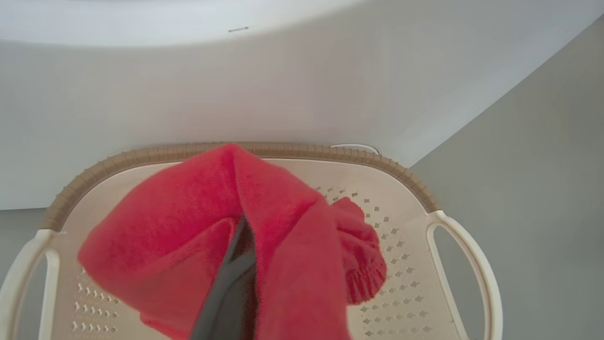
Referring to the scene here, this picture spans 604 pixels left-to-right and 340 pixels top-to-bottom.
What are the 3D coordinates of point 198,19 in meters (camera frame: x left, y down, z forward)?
(0.057, -0.083, 0.169)

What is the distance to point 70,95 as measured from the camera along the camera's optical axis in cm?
17.8

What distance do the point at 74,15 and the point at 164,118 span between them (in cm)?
8.2

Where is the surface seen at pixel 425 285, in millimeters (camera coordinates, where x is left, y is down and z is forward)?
(-100, 95, 257)

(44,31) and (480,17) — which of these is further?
(480,17)

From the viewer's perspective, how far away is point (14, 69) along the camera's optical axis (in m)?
0.153

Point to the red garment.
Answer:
(167, 241)

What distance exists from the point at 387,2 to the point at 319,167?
0.151m

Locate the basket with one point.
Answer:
[401, 172]

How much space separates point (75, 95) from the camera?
179mm

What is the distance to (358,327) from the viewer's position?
0.310 m

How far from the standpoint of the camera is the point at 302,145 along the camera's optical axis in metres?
0.287

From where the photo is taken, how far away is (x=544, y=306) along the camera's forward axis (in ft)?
1.598

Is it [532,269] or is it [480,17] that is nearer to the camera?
[480,17]

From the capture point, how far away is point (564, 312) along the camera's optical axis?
0.495 metres

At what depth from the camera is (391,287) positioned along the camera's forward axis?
0.284 m

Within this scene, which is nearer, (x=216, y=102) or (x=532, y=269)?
(x=216, y=102)

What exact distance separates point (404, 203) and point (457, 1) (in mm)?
156

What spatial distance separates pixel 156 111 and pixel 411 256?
23.5cm
